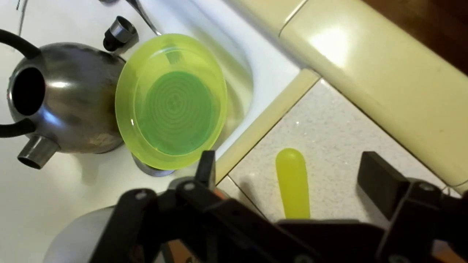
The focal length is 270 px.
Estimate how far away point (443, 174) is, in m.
0.167
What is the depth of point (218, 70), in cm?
34.9
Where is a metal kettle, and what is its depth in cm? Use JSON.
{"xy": [62, 86], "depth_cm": 39.3}
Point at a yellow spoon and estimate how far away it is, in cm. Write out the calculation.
Position in the image: (291, 172)
Edges: (279, 186), (307, 181)
Span in pixels = √((307 - 279)² + (186 - 181)²) = 28 px
Actual span ≈ 2.1 cm
Distance = focal length × actual span / span in pixels = 270 × 2.1 / 28 = 20.2 cm
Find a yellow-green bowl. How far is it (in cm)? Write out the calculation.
Position in the image: (171, 94)
Edges: (171, 34), (171, 169)
Span in pixels = 169 - 34 = 135 px
Actual span ≈ 18.6 cm
Distance = focal length × actual span / span in pixels = 270 × 18.6 / 135 = 37.2 cm
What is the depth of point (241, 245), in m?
0.080
